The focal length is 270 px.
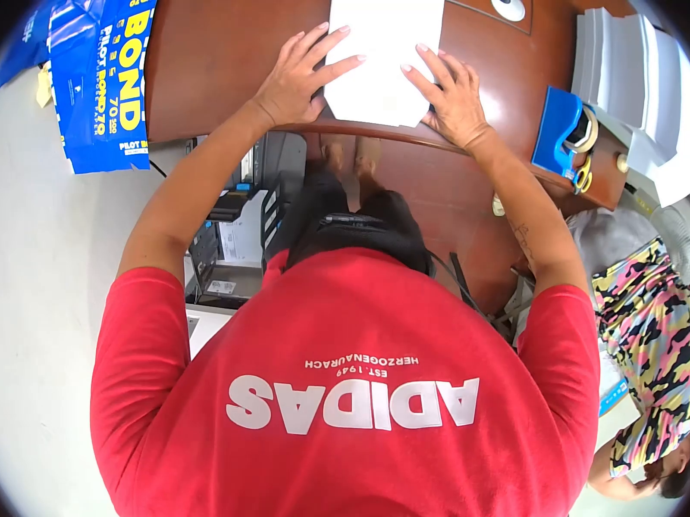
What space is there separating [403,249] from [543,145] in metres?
0.33

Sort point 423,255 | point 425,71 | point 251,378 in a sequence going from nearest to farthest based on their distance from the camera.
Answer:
point 251,378
point 425,71
point 423,255

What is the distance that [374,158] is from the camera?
1.12 metres

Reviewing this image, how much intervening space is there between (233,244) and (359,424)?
2.905 feet

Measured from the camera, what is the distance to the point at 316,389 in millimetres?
176

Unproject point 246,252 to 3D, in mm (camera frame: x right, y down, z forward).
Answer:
(-357, -25, 917)

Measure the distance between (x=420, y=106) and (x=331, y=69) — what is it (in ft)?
0.42

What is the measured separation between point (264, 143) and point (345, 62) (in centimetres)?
55.6

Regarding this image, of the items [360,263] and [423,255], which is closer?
[360,263]

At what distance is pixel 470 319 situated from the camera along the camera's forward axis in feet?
0.71

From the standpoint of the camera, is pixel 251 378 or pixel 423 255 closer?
pixel 251 378

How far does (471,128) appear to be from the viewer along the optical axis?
1.046 feet

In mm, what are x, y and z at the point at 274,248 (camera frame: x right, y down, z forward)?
(-142, -20, 519)

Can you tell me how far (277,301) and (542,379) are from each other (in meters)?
0.27

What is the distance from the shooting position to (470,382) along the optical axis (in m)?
0.17

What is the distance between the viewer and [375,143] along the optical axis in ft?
3.54

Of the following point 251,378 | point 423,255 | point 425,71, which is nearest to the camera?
point 251,378

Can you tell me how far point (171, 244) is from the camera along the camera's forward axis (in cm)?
22.8

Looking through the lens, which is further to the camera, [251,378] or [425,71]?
[425,71]

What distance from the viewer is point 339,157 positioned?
1.02 metres

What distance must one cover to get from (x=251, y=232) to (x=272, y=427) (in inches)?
32.35

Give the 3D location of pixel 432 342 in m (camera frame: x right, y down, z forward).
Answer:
(0.075, 0.071, 0.210)

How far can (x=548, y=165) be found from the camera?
1.094 ft
